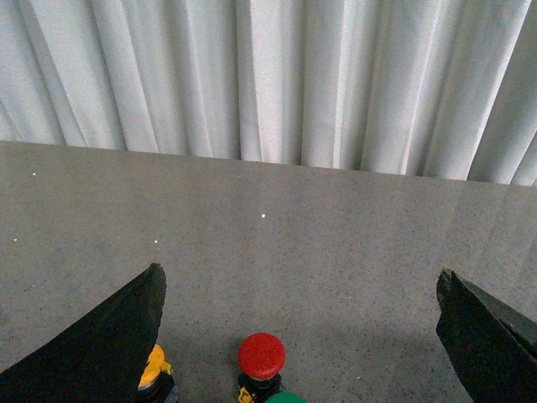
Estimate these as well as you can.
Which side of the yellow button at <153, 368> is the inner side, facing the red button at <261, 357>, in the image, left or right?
right
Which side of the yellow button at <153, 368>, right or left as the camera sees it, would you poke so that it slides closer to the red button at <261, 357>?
left
